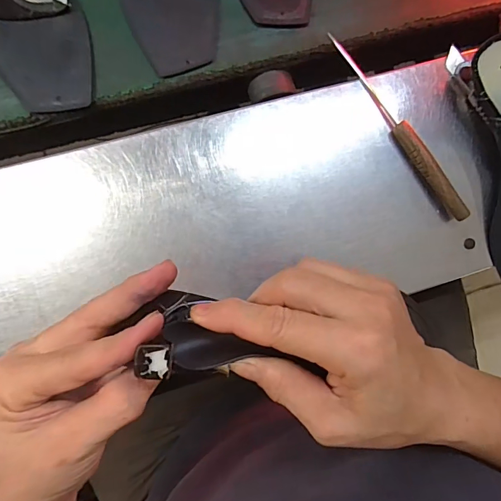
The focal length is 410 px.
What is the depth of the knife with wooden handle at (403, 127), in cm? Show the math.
Edges: (328, 32), (459, 220)
True span ≈ 19.9 cm
Span in pixels = √((459 - 328)² + (220 - 32)²) = 229 px
Depth = focal length × true span / span in pixels = 410 × 19.9 / 229 = 35.6 cm
